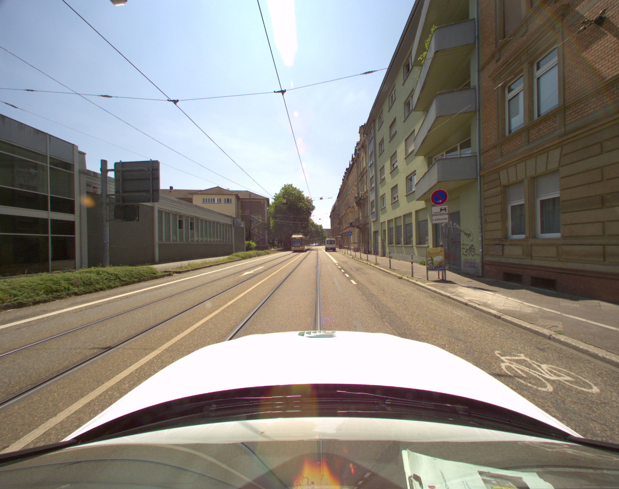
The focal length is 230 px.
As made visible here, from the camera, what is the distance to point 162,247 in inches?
792

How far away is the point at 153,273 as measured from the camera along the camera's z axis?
1161cm

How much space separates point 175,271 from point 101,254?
4.80 m

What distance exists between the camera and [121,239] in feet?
51.9

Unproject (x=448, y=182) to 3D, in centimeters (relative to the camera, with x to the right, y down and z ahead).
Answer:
(583, -259, 1007)

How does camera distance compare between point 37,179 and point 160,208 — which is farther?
point 160,208

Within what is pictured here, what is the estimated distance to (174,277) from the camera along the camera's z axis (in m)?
12.1

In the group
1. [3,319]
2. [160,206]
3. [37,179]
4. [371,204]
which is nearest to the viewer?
[3,319]

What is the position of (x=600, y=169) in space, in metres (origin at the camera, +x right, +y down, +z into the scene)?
(6.72, -1.69, 5.42)

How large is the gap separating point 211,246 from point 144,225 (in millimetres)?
11490

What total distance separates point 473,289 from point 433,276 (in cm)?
267

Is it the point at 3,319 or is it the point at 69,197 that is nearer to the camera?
the point at 3,319

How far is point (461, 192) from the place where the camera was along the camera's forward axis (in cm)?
1063

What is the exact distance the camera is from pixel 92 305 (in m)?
6.24

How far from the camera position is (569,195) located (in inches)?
239

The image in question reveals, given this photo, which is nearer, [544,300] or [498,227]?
[544,300]

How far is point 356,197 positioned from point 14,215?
32109mm

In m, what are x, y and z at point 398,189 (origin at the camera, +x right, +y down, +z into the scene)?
(6.89, -4.27, 18.82)

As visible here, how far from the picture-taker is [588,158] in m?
5.66

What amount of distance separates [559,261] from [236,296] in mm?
9150

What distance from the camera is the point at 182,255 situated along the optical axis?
23.0 meters

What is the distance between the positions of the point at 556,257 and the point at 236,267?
1587cm

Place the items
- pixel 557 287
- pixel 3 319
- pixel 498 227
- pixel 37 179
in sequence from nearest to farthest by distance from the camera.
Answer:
pixel 3 319 < pixel 557 287 < pixel 498 227 < pixel 37 179
